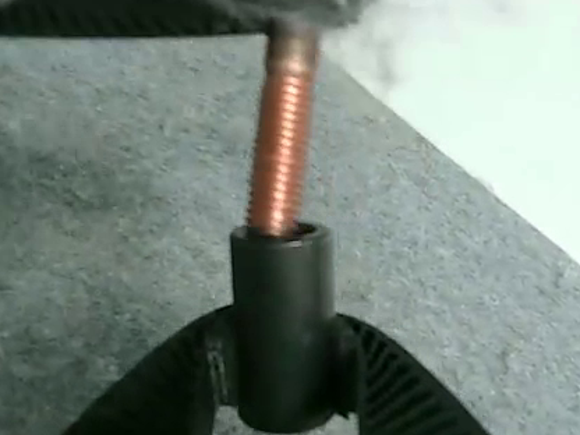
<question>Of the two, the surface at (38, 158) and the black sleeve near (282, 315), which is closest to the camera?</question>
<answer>the black sleeve near (282, 315)</answer>
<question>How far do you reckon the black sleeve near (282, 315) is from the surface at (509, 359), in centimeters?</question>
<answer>24.4 centimeters</answer>
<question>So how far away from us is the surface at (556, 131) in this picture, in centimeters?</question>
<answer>42.8 centimeters</answer>
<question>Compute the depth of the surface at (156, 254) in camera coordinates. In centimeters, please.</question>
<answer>27.2 centimeters</answer>
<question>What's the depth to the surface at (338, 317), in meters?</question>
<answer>0.122 meters</answer>
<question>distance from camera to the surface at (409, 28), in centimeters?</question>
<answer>47.8 centimeters</answer>
